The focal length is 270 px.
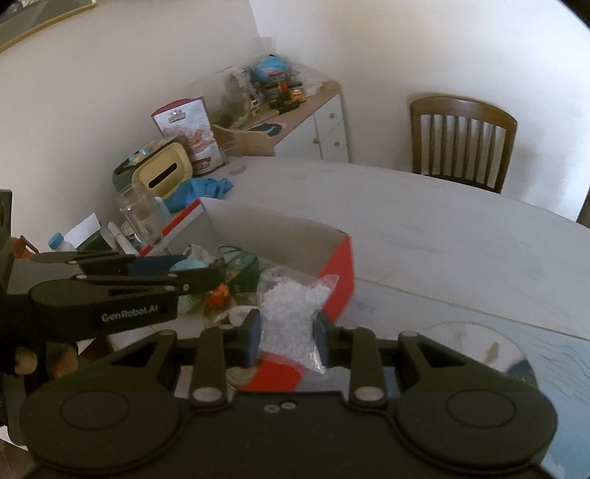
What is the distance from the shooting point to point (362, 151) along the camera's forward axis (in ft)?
4.200

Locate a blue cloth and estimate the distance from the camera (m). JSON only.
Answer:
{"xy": [201, 189], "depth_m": 0.614}

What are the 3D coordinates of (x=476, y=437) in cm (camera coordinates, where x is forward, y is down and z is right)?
(3.4, 3.7, 3.7)

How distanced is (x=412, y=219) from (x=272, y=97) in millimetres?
813

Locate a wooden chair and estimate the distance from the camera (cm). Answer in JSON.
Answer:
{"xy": [460, 142], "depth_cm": 90.1}

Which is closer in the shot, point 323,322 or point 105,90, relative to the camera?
point 323,322

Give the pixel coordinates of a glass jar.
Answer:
(142, 216)

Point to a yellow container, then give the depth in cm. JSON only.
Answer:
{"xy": [164, 177], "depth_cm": 64.0}

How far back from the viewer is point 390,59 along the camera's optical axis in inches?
34.64

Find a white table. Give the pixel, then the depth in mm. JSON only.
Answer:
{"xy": [423, 220], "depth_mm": 447}

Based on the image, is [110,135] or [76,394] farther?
[110,135]

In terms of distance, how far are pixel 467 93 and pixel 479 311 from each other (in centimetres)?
102.0

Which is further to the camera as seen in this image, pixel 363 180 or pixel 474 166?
pixel 474 166

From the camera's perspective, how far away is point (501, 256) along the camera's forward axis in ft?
1.169

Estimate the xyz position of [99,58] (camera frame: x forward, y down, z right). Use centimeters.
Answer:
(49.6, -54.8, -54.5)

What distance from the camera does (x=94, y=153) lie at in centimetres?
60.4

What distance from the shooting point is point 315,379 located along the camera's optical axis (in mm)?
306

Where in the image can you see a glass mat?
[516, 353]

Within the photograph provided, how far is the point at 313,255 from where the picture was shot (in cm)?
38.7

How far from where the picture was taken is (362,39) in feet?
2.831

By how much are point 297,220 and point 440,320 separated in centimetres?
23.8

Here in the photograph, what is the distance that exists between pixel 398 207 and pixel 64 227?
0.851m

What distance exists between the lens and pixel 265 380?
0.238 meters
